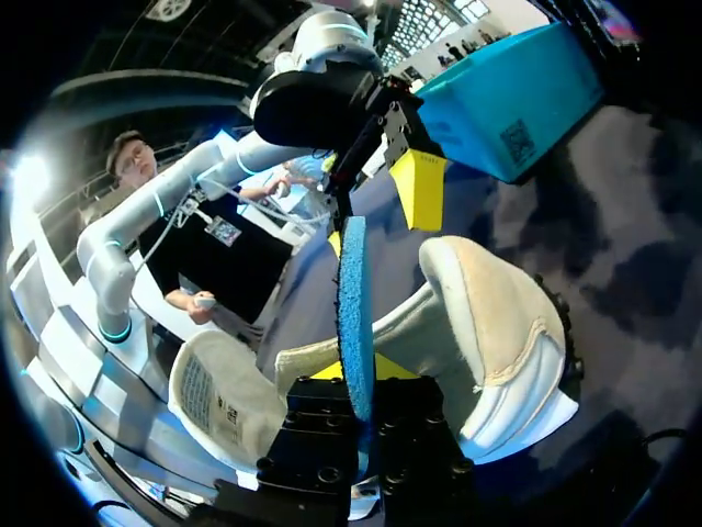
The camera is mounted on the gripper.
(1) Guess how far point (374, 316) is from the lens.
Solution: 28.1 centimeters
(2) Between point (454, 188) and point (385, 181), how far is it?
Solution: 32.4 centimeters
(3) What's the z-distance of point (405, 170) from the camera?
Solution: 10.7 centimeters
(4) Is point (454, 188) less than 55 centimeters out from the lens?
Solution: yes
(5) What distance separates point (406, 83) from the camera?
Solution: 11.4 centimeters
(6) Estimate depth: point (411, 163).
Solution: 10.2 centimeters
